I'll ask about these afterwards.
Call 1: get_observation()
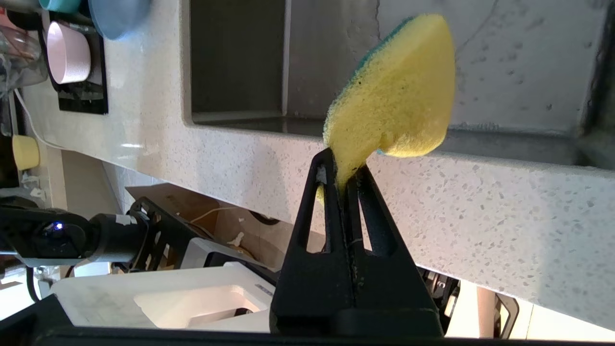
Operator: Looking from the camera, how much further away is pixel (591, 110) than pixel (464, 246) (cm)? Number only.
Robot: 8.0
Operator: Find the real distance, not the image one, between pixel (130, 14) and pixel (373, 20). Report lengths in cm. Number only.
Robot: 42.2
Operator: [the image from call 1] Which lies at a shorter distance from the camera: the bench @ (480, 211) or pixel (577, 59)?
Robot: bench @ (480, 211)
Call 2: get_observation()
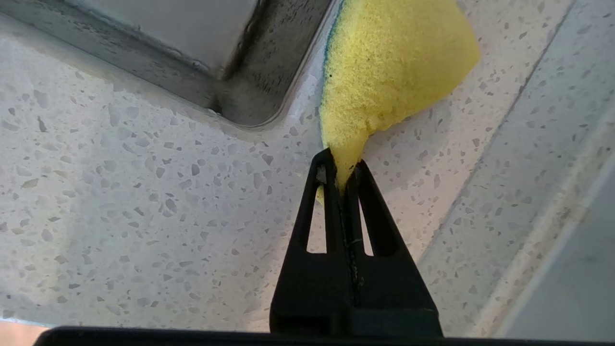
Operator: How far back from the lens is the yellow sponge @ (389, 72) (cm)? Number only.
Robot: 11.4
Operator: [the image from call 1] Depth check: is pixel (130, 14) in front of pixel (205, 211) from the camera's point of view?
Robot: Yes.
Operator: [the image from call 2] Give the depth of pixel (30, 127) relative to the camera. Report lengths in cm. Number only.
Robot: 10.5
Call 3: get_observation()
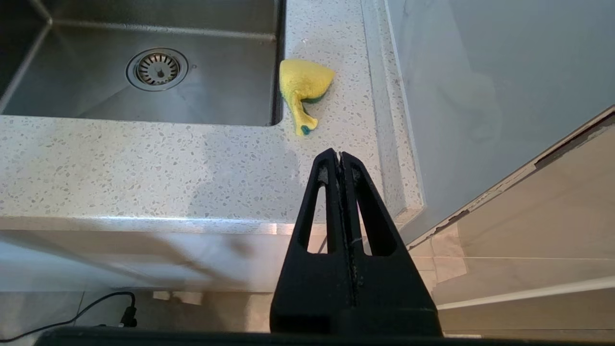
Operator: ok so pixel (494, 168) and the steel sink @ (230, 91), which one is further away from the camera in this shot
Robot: steel sink @ (230, 91)
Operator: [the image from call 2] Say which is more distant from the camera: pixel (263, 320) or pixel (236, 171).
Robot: pixel (263, 320)
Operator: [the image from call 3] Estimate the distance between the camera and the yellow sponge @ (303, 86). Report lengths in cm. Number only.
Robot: 29.8
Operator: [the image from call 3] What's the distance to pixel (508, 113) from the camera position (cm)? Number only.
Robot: 16.3
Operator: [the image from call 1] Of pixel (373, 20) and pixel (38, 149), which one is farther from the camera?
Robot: pixel (38, 149)
